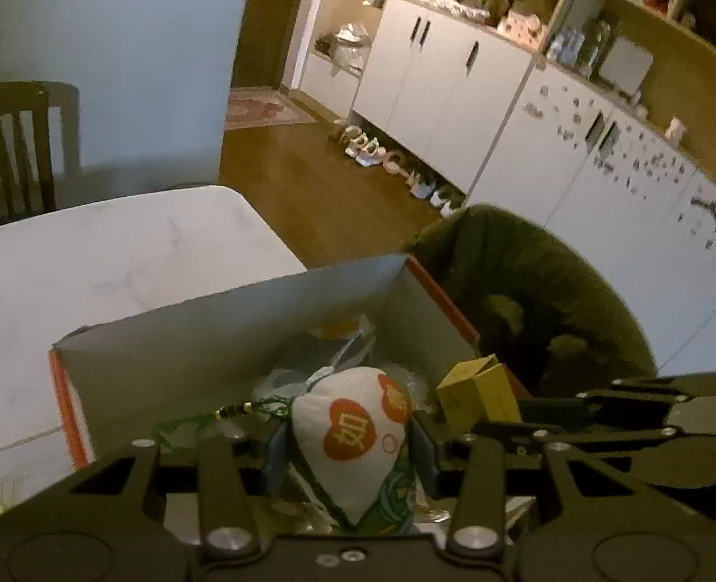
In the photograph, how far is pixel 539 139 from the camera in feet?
5.111

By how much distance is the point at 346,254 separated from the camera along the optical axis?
1685 millimetres

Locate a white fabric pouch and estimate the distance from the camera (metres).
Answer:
(349, 443), 0.125 metres

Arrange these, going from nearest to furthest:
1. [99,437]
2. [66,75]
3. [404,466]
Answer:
1. [404,466]
2. [99,437]
3. [66,75]

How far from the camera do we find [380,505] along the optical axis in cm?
12.5

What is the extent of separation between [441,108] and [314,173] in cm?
71.9

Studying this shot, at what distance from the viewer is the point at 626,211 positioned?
4.419 feet

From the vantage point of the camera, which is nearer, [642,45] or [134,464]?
[134,464]

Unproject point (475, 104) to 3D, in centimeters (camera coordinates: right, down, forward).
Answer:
(53.7, -86.8, 173.8)

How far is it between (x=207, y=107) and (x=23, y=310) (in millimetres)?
982

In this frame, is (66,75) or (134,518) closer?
(134,518)

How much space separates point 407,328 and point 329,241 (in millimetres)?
1385

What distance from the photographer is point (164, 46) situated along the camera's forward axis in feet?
2.840

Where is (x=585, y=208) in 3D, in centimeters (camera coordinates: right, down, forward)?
(91.1, -34.6, 148.1)

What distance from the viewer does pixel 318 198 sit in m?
1.923

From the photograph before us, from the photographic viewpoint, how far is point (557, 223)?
63.09 inches

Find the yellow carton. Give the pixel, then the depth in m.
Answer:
(475, 392), 0.220 m

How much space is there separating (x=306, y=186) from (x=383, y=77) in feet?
2.623

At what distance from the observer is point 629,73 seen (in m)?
1.363

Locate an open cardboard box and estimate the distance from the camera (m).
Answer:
[229, 308], 0.248 m
